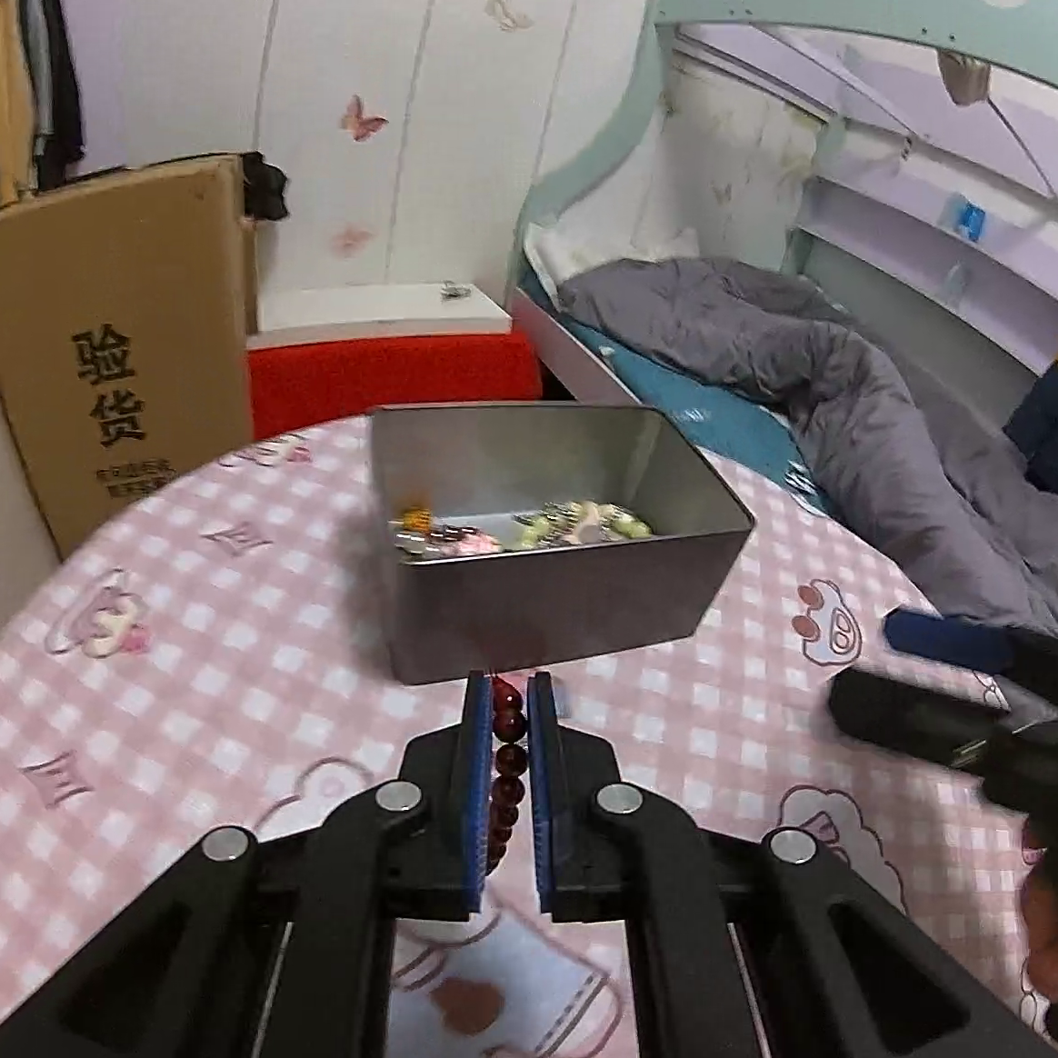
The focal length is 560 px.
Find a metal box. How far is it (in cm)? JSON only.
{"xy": [477, 463], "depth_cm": 26.2}
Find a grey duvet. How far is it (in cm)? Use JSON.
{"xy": [922, 479], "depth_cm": 68.9}
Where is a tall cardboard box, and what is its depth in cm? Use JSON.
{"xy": [114, 286], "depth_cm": 61.1}
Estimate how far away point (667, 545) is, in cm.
19.7
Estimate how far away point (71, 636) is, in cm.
19.0
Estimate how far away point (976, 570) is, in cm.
56.8
